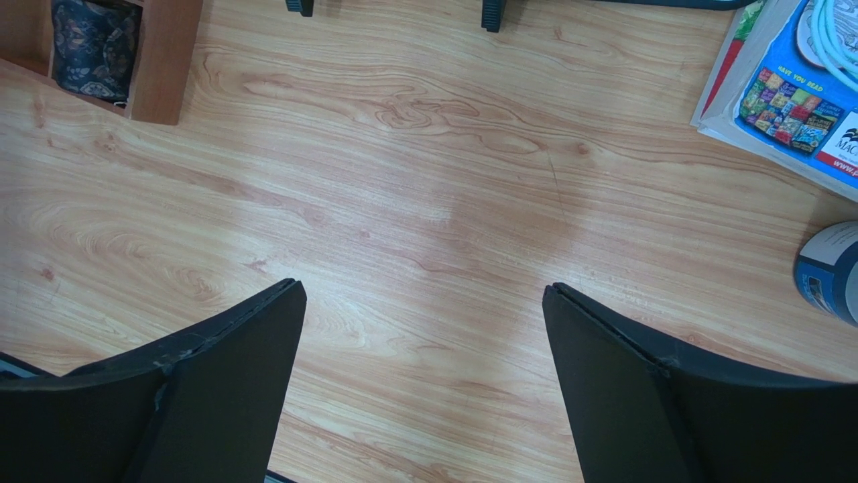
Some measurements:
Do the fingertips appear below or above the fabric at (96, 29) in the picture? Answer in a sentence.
In the picture, the fingertips are below the fabric at (96, 29).

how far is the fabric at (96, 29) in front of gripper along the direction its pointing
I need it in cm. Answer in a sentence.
For the fingertips to be even with the fabric at (96, 29), the arm must advance 24.3 cm.

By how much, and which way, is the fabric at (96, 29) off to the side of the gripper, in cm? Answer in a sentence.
The off-center distance of the fabric at (96, 29) from the gripper centerline is 24.5 cm to the left.

